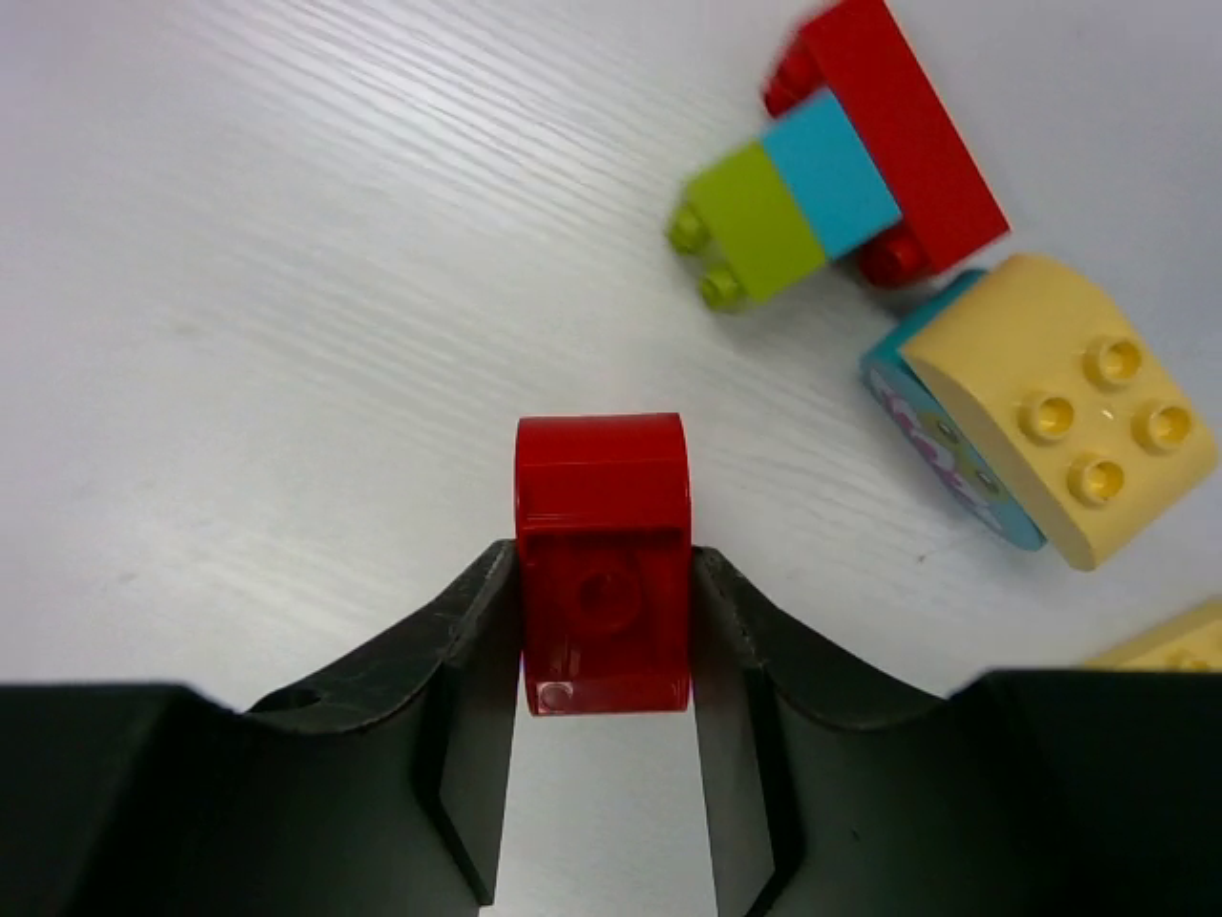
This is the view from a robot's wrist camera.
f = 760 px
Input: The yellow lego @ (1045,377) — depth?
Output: 0.142 meters
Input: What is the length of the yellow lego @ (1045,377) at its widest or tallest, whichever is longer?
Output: 0.057 meters
